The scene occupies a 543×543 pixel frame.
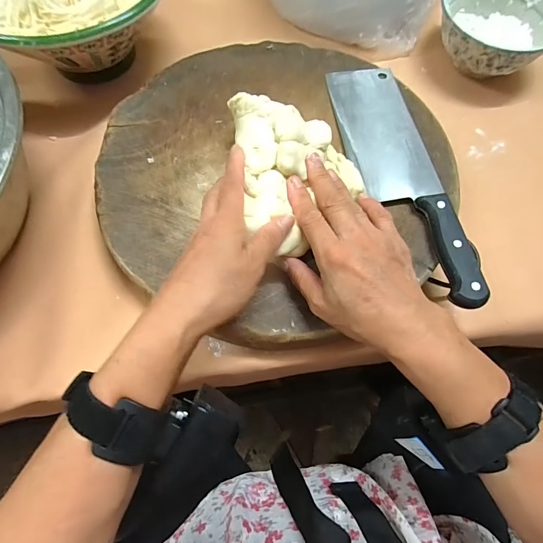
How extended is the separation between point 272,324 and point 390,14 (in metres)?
0.439

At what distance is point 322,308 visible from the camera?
0.262 metres

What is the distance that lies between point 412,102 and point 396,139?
67 millimetres

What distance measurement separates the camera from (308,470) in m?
0.378

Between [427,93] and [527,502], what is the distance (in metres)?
0.456

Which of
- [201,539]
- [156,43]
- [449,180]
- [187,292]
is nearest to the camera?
[187,292]

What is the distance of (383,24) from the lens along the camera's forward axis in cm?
46.9

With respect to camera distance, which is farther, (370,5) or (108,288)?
(370,5)

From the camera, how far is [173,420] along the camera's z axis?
23.3cm

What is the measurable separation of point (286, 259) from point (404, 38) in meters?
0.385

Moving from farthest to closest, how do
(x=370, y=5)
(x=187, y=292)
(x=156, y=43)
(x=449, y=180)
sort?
(x=156, y=43) → (x=370, y=5) → (x=449, y=180) → (x=187, y=292)

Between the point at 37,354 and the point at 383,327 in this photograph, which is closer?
the point at 383,327

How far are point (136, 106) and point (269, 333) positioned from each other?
11.32 inches

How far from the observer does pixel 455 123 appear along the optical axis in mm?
446

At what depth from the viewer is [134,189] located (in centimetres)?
34.7

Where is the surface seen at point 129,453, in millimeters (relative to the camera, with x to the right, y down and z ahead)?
(-85, 110, 206)

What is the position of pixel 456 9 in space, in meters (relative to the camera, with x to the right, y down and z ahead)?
(0.243, -0.341, 0.477)

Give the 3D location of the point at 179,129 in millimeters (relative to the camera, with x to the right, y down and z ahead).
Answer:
(-96, -147, 379)

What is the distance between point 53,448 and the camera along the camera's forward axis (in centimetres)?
19.8

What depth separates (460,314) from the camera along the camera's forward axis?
0.338 metres

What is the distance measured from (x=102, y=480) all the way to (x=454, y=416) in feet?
0.738

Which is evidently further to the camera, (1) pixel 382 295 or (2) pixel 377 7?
(2) pixel 377 7

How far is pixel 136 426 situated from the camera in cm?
20.7
